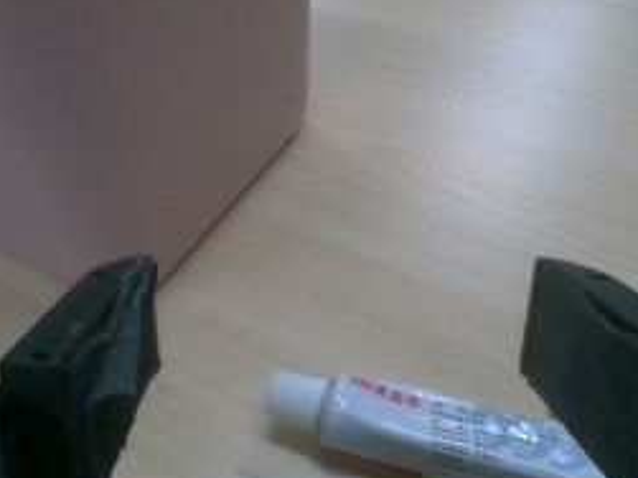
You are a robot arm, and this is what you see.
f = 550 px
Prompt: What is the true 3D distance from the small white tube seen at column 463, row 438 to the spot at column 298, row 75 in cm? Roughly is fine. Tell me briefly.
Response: The distance is about 17cm.

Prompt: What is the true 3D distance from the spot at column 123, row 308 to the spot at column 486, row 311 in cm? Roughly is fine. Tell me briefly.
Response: The distance is about 15cm.

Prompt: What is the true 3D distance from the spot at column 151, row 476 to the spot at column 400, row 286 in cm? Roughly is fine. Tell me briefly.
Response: The distance is about 11cm.

